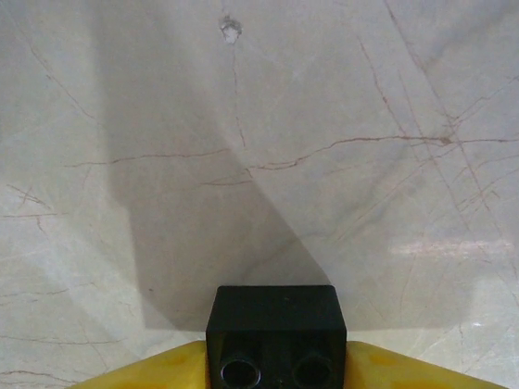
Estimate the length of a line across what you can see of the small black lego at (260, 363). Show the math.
Actual span: about 3.1 cm
Edges: (208, 363), (345, 363)
Span in pixels = 345 - 208 = 137 px
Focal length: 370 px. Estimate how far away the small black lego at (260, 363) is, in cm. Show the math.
Distance = focal length * actual span / span in pixels = 370 * 3.1 / 137 = 8.4 cm
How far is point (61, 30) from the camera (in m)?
0.077
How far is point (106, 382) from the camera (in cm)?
6.9
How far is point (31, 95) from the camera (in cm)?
8.1
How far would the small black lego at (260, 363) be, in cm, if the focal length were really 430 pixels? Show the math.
Distance = focal length * actual span / span in pixels = 430 * 3.1 / 137 = 9.7 cm
